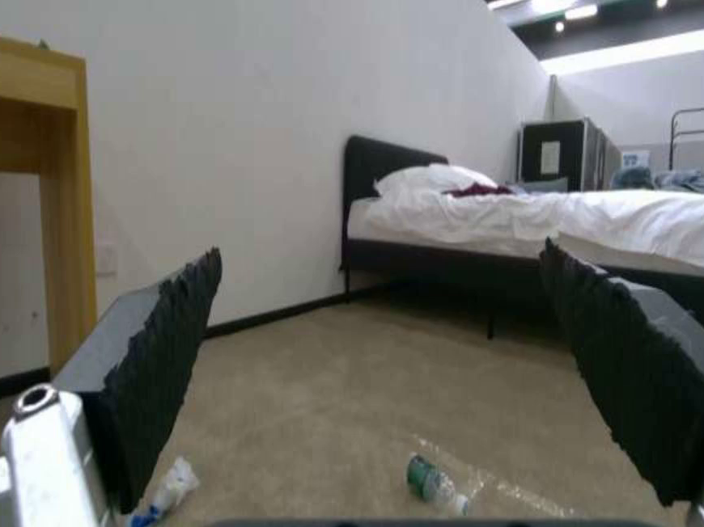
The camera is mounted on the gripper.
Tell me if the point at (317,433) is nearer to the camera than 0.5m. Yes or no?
No
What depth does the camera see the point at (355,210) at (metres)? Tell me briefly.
From the lens, the point at (355,210) is about 2.54m away.
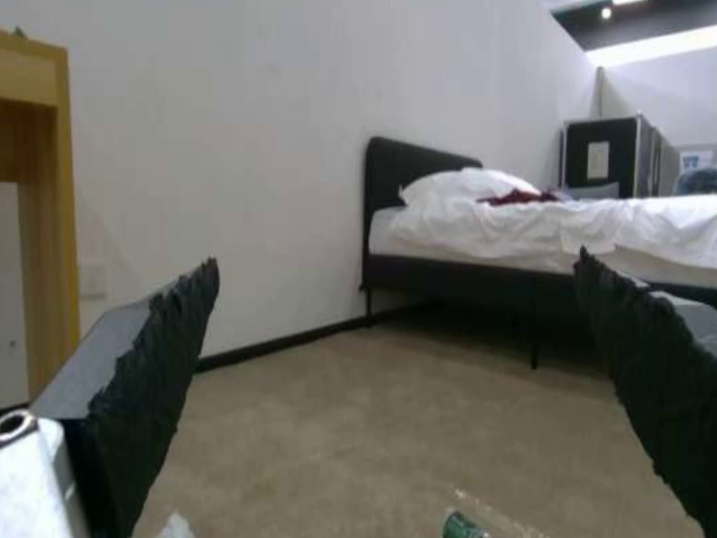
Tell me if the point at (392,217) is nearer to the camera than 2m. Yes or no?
No
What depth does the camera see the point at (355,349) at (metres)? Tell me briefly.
From the lens, the point at (355,349) is about 2.15m away.
